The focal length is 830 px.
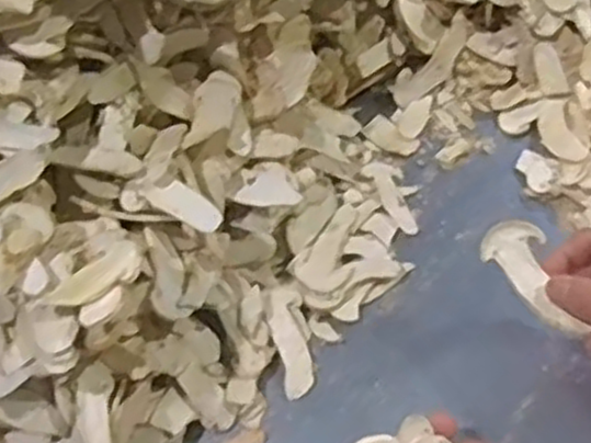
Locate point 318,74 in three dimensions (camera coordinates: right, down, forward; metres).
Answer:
(0.018, -0.114, 0.642)

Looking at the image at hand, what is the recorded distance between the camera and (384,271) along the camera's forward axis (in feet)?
1.878

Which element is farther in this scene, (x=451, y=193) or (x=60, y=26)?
(x=451, y=193)

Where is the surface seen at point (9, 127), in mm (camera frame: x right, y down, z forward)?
(-155, -51, 457)

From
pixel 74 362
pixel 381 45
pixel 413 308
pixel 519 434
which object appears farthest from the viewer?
pixel 381 45

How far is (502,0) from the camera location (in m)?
0.628

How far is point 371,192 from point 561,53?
187 mm

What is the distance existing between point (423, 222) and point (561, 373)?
0.474 ft

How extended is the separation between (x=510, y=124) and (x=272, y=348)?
25.7 centimetres

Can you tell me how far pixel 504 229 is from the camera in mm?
497

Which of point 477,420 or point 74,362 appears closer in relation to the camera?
point 74,362

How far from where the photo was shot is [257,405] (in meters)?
0.541

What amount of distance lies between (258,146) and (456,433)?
223 mm

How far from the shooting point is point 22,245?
44.4cm

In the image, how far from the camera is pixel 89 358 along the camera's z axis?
44.8 cm

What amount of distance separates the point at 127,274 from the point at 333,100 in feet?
0.884

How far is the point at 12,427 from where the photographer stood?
18.85 inches

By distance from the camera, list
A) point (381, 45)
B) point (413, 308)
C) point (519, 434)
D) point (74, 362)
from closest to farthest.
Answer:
point (74, 362), point (519, 434), point (413, 308), point (381, 45)

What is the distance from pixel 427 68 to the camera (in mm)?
651

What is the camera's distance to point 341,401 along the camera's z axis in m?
0.546

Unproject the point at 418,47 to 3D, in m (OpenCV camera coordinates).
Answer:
(0.096, -0.136, 0.647)

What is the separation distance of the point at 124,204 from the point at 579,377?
31.0 cm

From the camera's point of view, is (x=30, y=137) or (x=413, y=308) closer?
(x=30, y=137)
